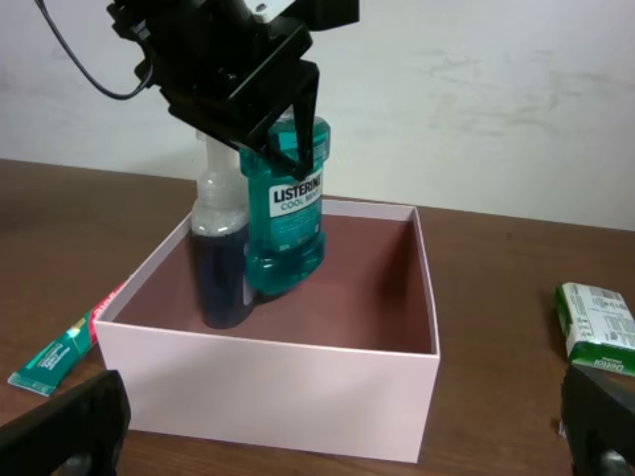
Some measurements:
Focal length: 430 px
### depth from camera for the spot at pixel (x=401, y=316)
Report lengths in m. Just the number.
0.389

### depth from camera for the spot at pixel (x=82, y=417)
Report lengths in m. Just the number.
0.081

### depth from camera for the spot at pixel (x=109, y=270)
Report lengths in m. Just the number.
0.454

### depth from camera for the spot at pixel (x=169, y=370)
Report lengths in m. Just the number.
0.248

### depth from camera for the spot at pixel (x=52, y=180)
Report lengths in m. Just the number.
0.670

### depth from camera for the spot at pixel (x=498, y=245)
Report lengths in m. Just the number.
0.521

